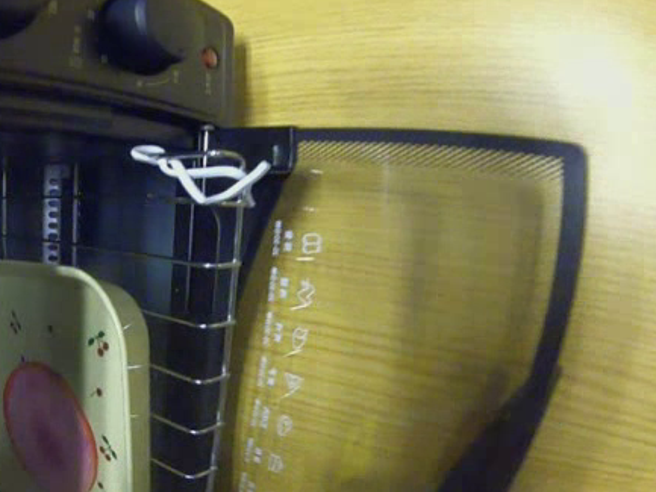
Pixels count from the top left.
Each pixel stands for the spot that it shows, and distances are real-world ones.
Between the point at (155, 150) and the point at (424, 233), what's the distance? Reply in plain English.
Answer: The segment joining the point at (155, 150) and the point at (424, 233) has a length of 113 mm.
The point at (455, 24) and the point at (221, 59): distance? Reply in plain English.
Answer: In the real scene, the point at (455, 24) and the point at (221, 59) are separated by 106 mm, point to point.
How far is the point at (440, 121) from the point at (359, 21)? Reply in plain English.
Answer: Straight-line distance, the point at (440, 121) to the point at (359, 21): 66 mm.
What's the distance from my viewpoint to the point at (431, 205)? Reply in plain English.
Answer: The point at (431, 205) is at a depth of 205 mm.
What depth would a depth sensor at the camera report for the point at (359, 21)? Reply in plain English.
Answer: Seen from the camera, the point at (359, 21) lies at a depth of 214 mm.
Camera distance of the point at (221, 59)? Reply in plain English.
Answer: In this image, the depth of the point at (221, 59) is roughly 191 mm.
